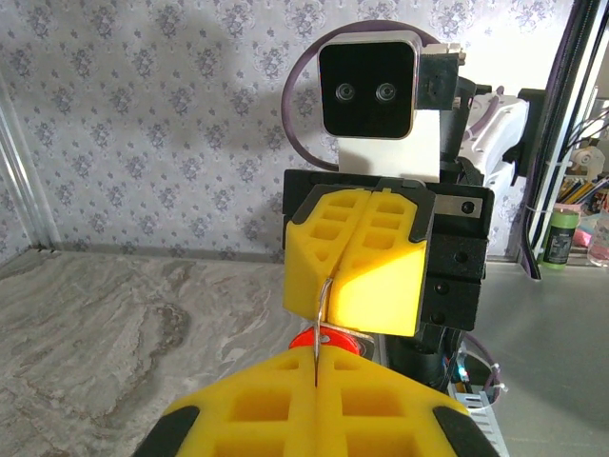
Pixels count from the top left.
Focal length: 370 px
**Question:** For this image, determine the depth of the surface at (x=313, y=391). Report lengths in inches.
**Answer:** 2.7in

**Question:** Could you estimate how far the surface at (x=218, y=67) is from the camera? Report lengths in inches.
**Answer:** 25.6in

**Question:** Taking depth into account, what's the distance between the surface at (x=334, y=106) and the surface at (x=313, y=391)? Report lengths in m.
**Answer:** 0.132m

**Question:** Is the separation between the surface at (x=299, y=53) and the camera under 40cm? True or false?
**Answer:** false

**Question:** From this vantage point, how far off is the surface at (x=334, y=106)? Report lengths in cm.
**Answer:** 16.9cm

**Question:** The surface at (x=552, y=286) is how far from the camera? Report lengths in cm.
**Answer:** 66.1cm

